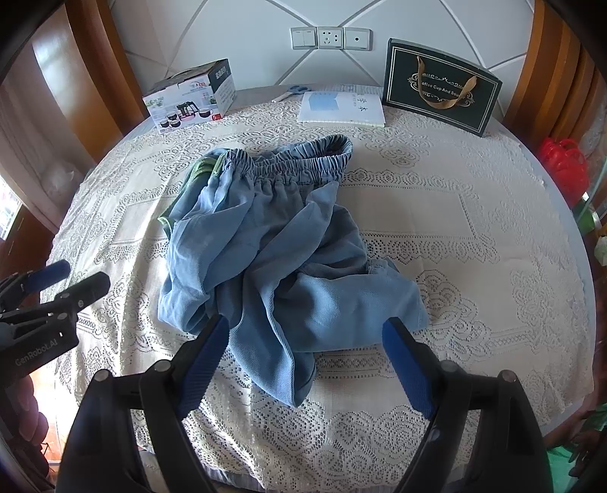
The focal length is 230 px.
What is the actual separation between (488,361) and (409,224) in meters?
0.212

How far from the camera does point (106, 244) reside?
32.3 cm

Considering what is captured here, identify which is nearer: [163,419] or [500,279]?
[163,419]

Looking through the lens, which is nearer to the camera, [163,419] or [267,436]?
[163,419]

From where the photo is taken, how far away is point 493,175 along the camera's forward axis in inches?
13.32

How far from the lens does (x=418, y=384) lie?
0.215 feet

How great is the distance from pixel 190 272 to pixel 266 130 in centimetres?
35.5

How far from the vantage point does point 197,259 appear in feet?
0.585

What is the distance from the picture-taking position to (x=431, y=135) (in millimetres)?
399

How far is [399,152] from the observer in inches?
14.60

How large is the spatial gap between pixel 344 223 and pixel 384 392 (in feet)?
0.617

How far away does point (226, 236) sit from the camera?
202 mm

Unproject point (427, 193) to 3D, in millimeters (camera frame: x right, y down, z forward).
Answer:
(190, -83, 319)

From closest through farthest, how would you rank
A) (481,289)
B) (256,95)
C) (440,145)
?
1. (481,289)
2. (440,145)
3. (256,95)

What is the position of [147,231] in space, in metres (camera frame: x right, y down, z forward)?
(-0.255, -0.028, 0.322)

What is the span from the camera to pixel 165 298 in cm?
18.0

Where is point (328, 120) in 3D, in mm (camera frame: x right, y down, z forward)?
(48, -250, 412)

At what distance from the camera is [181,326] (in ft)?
0.562

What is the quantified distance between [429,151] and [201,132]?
482 millimetres

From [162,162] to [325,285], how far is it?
0.446m

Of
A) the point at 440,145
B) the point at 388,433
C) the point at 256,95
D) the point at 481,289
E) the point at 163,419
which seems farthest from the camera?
the point at 256,95

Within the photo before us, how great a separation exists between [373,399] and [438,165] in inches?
14.98

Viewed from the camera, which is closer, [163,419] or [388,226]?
[163,419]
